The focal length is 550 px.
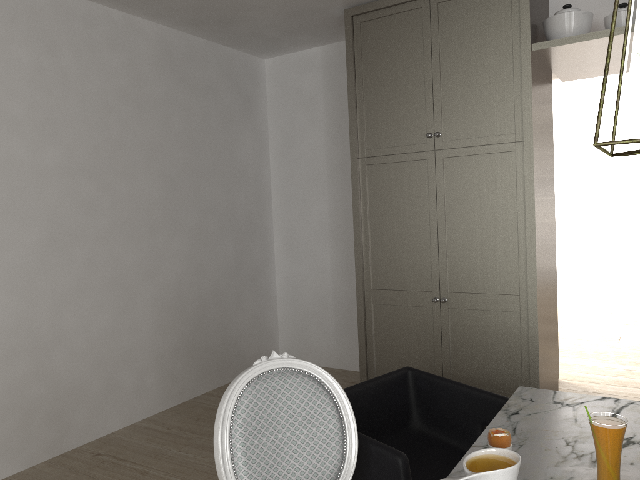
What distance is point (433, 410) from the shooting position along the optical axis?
1.96 metres

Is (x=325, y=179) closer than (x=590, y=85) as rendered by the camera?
Yes

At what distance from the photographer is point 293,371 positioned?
1395 millimetres

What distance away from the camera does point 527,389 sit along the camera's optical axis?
176 centimetres

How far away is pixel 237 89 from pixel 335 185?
3.28 feet

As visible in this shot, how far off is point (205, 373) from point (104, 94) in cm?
187

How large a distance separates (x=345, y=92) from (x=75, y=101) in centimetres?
181

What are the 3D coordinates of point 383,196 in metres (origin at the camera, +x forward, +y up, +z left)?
(3.28, 0.26, -0.38)

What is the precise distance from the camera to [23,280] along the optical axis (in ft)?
8.78

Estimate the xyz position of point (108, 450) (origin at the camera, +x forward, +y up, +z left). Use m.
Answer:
(2.85, -1.08, 1.09)

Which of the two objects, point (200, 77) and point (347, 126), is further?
point (347, 126)

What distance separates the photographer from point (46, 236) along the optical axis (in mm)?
2780

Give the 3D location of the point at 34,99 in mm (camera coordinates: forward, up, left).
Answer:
(2735, 696, 1408)

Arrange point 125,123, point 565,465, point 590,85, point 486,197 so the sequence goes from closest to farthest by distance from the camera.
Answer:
point 565,465, point 486,197, point 125,123, point 590,85

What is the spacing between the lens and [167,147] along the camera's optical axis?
345 centimetres

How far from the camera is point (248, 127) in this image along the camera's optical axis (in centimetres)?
412

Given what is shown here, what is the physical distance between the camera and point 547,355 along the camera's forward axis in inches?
119

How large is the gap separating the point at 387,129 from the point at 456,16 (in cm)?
70

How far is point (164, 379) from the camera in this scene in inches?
134

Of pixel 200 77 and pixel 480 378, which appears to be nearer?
pixel 480 378

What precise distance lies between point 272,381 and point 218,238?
2.57 m

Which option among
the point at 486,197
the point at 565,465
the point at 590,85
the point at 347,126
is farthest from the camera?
the point at 590,85

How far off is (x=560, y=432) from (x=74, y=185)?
2.54 m
